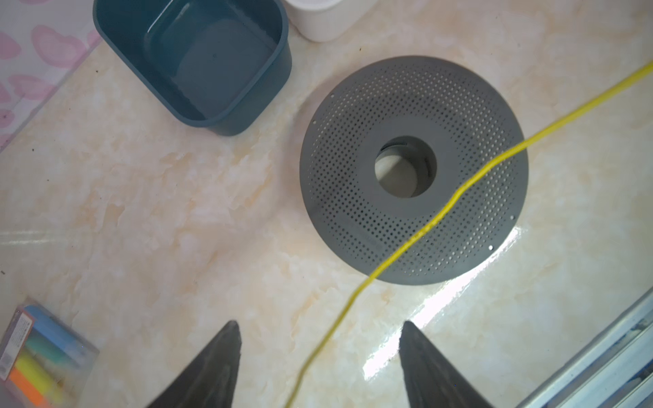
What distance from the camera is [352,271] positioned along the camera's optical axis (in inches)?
10.73

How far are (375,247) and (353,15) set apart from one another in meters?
0.258

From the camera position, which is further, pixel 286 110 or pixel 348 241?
pixel 286 110

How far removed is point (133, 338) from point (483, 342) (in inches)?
17.07

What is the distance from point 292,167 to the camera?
0.295 metres

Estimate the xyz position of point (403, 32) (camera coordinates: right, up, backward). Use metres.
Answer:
(0.108, 0.203, -0.288)

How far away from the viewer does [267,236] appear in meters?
0.292

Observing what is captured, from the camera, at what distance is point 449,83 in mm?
209

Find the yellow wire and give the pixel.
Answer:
(459,192)

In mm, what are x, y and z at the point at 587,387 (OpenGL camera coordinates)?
(271, -172, -230)

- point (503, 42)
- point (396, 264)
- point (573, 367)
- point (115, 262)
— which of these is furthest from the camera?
point (115, 262)

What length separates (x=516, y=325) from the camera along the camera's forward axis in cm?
24.3

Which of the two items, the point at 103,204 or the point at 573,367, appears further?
the point at 103,204

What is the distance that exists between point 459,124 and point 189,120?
27.0 cm

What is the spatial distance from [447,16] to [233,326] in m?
0.377

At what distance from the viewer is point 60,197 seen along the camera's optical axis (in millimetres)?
347

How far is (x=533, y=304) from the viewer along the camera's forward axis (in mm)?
242

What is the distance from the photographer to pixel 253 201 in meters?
0.299
